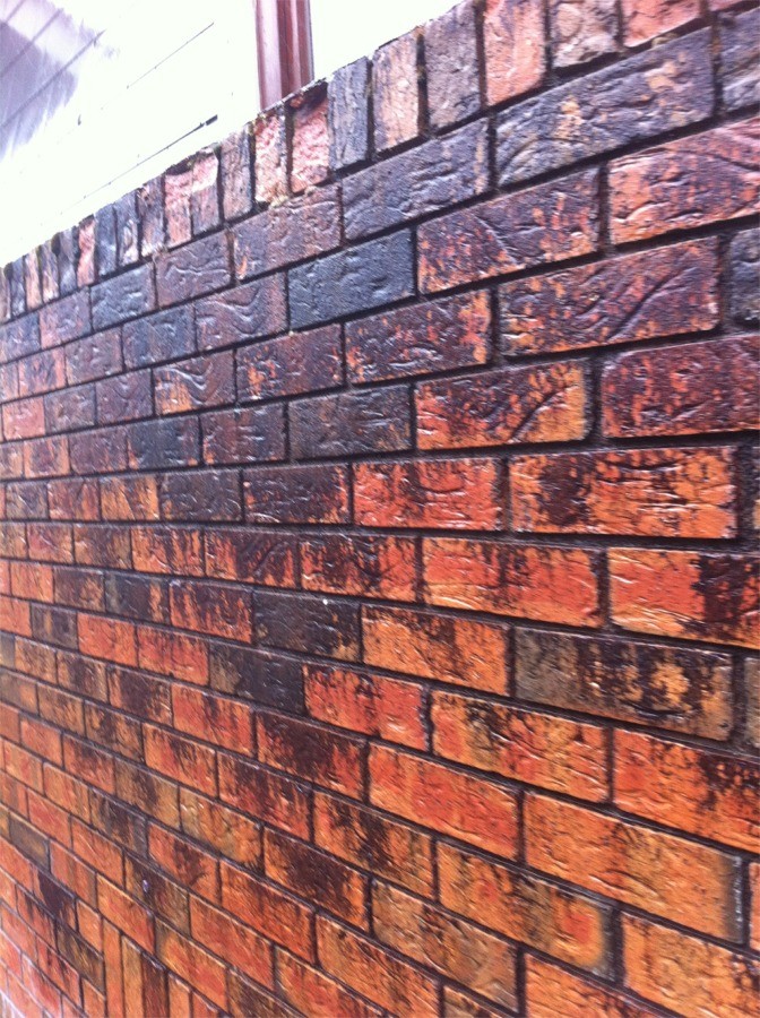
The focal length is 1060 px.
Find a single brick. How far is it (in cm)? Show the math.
Position in the image: (627, 492)
Opposite edges: (511, 492), (735, 492)
Span in pixels = 735 - 511 = 224 px
Actual span ≈ 17.5 cm
Distance from the camera = focal length * actual span / span in pixels = 1060 * 17.5 / 224 = 82.8 cm
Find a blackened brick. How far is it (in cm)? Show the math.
Position in the image: (607, 109)
Opposite edges: (497, 156), (709, 66)
Span in pixels = sqrt((709 - 497)^2 + (156 - 66)^2) = 230 px
Actual span ≈ 18.0 cm
Distance from the camera = focal length * actual span / span in pixels = 1060 * 18.0 / 230 = 83.0 cm
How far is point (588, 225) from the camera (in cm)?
84.4
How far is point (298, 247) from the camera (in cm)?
108.7
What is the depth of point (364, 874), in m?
1.054
